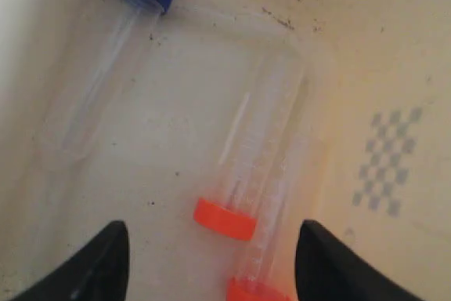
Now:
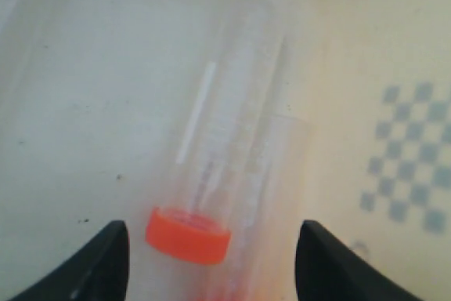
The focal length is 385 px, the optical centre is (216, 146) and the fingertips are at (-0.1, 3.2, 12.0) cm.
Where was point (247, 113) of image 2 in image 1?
[272, 131]
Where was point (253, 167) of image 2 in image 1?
[276, 171]
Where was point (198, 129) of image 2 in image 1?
[235, 140]
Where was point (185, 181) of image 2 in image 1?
[224, 178]
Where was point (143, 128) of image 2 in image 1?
[197, 137]
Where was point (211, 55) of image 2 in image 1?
[247, 87]
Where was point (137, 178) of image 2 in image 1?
[190, 174]
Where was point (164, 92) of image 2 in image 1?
[213, 112]
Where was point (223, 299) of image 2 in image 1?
[249, 271]
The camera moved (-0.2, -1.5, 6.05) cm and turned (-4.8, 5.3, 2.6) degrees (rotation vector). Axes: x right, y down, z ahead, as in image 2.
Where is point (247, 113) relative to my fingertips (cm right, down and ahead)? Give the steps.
Match in image 1: (272, 131)
Lens distortion: small
Without the rotation = (272, 131) rotated by (4.8, -5.3, -2.6) degrees = (235, 97)
Parallax in y = 97 − 113 = -16 px
Pixels from centre = 97 − 146 = -49 px
Depth = (focal length × move down − pixels from centre × move ahead) ÷ parallax = (385 × (-1.5) − (-49) × 6.05) ÷ (-16) = (-577.5 − (-296.45)) ÷ (-16) = -281.05 ÷ (-16) = 17.6 cm
Right of the camera = (x − centre x) × depth ÷ focal length = (247 − 216) × 17.6 ÷ 385 = 1.4 cm
Down from the camera = (y − centre y) × depth ÷ focal length = (113 − 146) × 17.6 ÷ 385 = -1.5 cm
Offset = (right, down, depth) − fingertips = (1.4, -1.5, 17.6) − (-0.1, 3.2, 12.0) = (1.5, -4.7, 5.6) cm
If I closed now, would that point be between the fingertips? no
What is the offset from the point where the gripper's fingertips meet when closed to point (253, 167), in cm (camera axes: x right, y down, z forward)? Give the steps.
Match in image 1: (276, 171)
Lens distortion: small
Without the rotation = (276, 171) rotated by (4.8, -5.3, -2.6) degrees = (240, 137)
Parallax in y = 137 − 167 = -30 px
Pixels from centre = 137 − 146 = -9 px
Depth = (focal length × move down − pixels from centre × move ahead) ÷ parallax = (385 × (-1.5) − (-9) × 6.05) ÷ (-30) = (-577.5 − (-54.45)) ÷ (-30) = -523.05 ÷ (-30) = 17.4 cm
Right of the camera = (x − centre x) × depth ÷ focal length = (253 − 216) × 17.4 ÷ 385 = 1.7 cm
Down from the camera = (y − centre y) × depth ÷ focal length = (167 − 146) × 17.4 ÷ 385 = 0.9 cm
Offset = (right, down, depth) − fingertips = (1.7, 0.9, 17.4) − (-0.1, 3.2, 12.0) = (1.8, -2.3, 5.4) cm
If I closed now, would that point be between the fingertips? no
